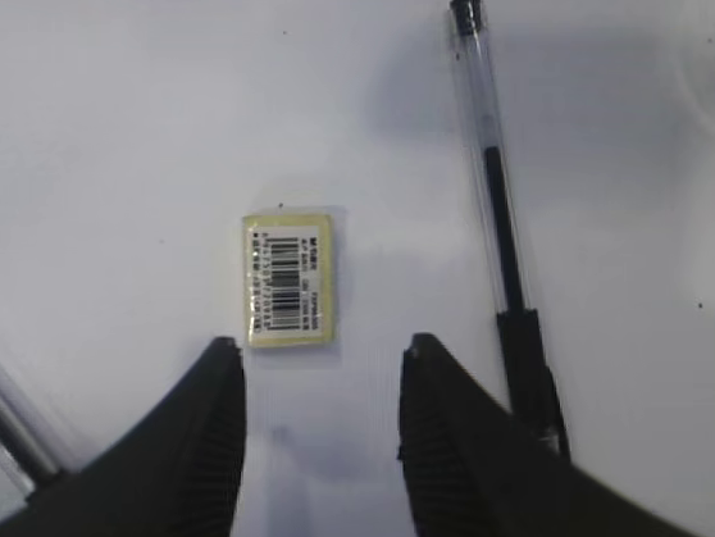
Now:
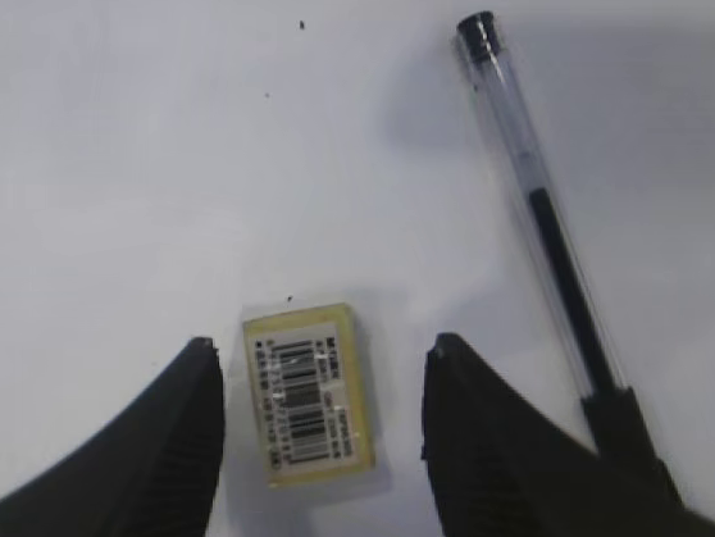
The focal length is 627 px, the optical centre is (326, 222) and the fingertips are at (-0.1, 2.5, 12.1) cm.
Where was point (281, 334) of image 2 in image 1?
[274, 230]
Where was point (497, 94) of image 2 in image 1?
[474, 65]
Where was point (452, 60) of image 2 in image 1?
[442, 30]
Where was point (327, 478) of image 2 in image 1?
[295, 344]
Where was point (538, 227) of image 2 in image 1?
[488, 179]
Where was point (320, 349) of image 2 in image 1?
[304, 245]
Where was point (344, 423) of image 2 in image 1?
[314, 304]
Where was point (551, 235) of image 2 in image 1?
[496, 184]
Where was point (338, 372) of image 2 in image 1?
[316, 265]
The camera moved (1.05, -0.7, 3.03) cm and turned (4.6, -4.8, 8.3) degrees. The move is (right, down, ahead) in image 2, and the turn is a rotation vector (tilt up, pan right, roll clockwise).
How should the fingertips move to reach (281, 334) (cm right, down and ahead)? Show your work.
In image 1: (274, 230)
Lens distortion: small
With the camera's turn undone = (274, 230) rotated by (-4.6, 4.8, -8.3) degrees = (332, 284)
Shift in x = 332 - 281 = 51 px
Pixels from centre = 332 - 326 = 6 px
Depth = (focal length * move right - pixels from centre * move ahead) / shift = (627 * 1.05 - 6 * 3.03) / 51 = (658.35 - 18.18) / 51 = 640.17 / 51 = 12.6 cm
Right of the camera = (x - centre x) * depth / focal length = (281 - 326) * 12.6 / 627 = -0.9 cm
Down from the camera = (y - centre y) * depth / focal length = (334 - 222) * 12.6 / 627 = 2.3 cm
From the fingertips = (right, down, depth) - fingertips = (-0.9, 2.3, 12.6) - (-0.1, 2.5, 12.1) = (-0.8, -0.2, 0.5) cm
Is that point where the fingertips would close? yes
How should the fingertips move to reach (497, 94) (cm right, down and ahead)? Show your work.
In image 1: (474, 65)
Lens distortion: small
With the camera's turn undone = (474, 65) rotated by (-4.6, 4.8, -8.3) degrees = (506, 91)
Shift in x = 506 - 497 = 9 px, too small to triangulate
Depth ~ 14.1 cm
Right of the camera = (x - centre x) * depth / focal length = (497 - 326) * 14.1 / 627 = 3.8 cm
Down from the camera = (y - centre y) * depth / focal length = (94 - 222) * 14.1 / 627 = -2.9 cm
From the fingertips = (right, down, depth) - fingertips = (3.8, -2.9, 14.1) - (-0.1, 2.5, 12.1) = (3.9, -5.4, 2.0) cm
Is that point where the fingertips would close? no
